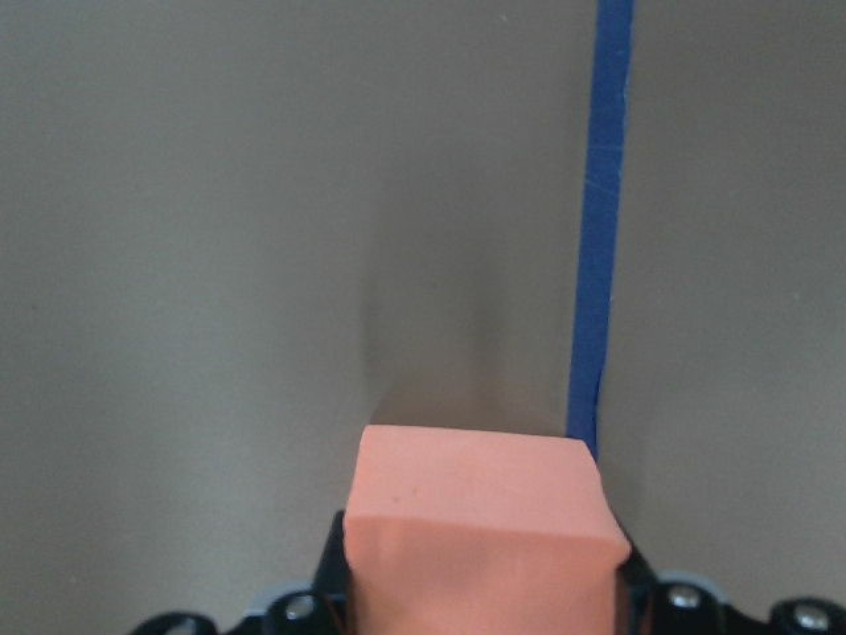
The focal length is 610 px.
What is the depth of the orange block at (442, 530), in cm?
12.7
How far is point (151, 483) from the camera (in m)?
0.18
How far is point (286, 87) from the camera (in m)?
0.16
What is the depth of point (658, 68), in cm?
16.2
